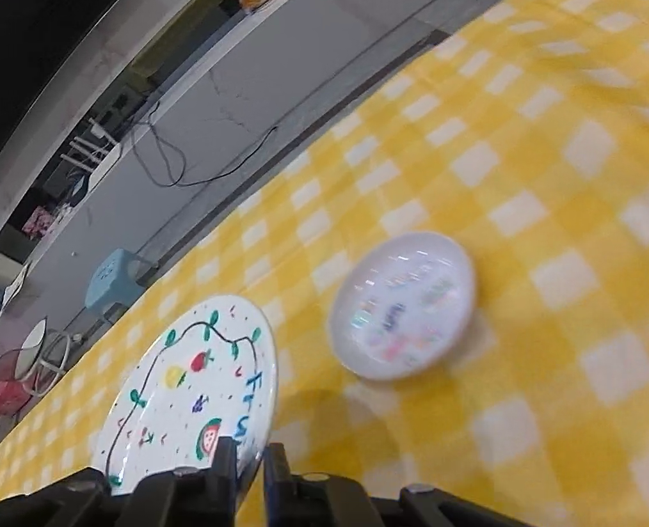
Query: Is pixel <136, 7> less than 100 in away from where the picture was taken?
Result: yes
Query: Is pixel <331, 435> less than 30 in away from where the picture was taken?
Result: yes
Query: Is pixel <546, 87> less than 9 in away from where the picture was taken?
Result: no
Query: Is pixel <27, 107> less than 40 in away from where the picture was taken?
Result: no
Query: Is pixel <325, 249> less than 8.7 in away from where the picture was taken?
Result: no
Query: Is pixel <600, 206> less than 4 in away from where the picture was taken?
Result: no
